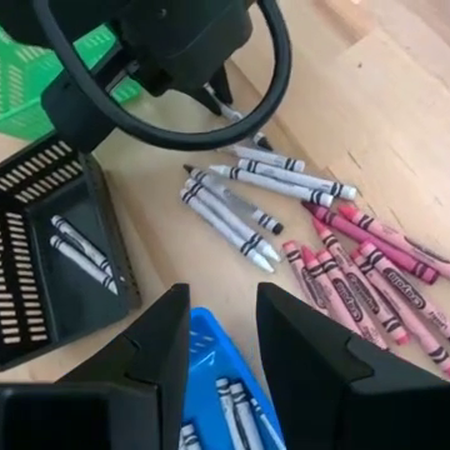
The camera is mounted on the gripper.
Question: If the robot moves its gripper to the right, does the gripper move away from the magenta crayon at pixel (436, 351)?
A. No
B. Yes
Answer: A.

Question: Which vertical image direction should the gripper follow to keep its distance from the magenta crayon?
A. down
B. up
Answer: B.

